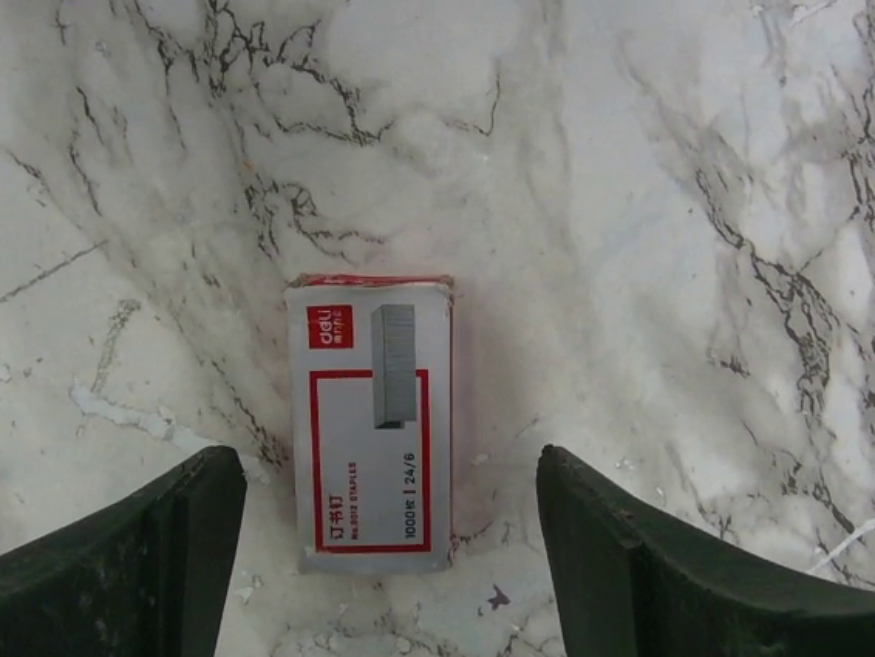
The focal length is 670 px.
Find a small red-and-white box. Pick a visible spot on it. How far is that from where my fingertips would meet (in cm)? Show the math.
Where the fingertips would meet: pixel (386, 460), depth: about 14.9 cm
Small red-and-white box: pixel (368, 419), depth: about 15.3 cm
Ahead = object depth - fingertip depth = 15.3 - 14.9 = 0.4 cm
Right of the fingertips: about -0.4 cm
Down from the fingertips: about -0.9 cm
Total distance = sqrt(ahead^2 + right^2 + down^2) = sqrt(0.4^2 + (-0.4)^2 + (-0.9)^2) = 1.1 cm
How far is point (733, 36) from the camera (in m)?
0.154
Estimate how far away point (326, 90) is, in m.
0.157
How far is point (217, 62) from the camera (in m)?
0.157
